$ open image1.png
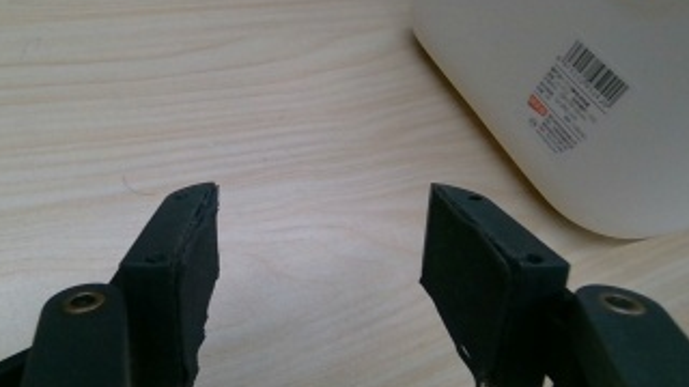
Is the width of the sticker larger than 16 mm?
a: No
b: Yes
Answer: b
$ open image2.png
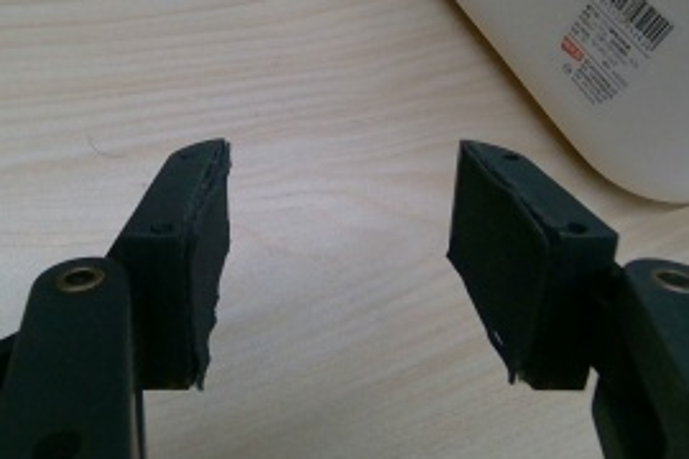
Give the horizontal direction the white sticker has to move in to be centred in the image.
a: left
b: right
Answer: a
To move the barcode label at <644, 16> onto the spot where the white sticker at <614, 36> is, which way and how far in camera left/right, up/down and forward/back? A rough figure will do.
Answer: Left 3 mm, down 4 mm, forward 10 mm
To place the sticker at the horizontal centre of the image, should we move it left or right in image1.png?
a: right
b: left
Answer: b
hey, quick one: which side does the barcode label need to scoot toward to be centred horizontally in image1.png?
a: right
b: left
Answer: b
